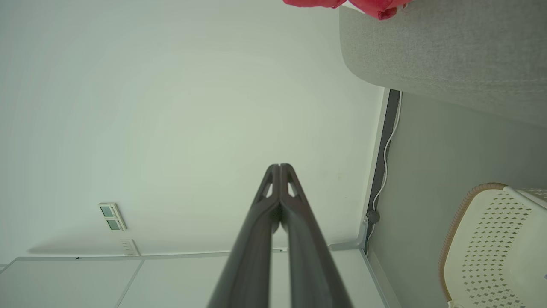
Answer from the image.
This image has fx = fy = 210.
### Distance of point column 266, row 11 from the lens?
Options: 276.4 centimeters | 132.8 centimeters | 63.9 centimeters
63.9 centimeters

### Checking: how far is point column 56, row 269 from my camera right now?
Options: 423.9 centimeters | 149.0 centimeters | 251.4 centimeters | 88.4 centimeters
88.4 centimeters

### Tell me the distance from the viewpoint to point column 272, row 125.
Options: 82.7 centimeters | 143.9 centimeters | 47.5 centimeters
82.7 centimeters

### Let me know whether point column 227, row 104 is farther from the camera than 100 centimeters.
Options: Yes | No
No

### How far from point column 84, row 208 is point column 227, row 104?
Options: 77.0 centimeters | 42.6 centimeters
77.0 centimeters

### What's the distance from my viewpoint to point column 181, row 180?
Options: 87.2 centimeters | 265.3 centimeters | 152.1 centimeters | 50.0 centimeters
87.2 centimeters

